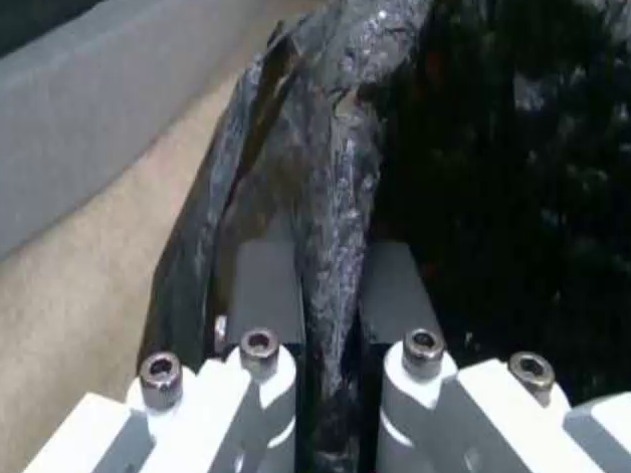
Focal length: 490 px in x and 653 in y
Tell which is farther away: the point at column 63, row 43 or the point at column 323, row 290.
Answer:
The point at column 63, row 43.
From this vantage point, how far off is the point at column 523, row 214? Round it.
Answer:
About 22 centimeters.
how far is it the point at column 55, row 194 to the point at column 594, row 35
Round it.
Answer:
About 59 centimeters.
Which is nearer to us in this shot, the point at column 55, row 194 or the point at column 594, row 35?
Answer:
The point at column 594, row 35.
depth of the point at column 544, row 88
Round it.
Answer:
About 19 centimeters.
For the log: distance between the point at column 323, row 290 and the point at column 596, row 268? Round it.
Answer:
About 18 centimeters.
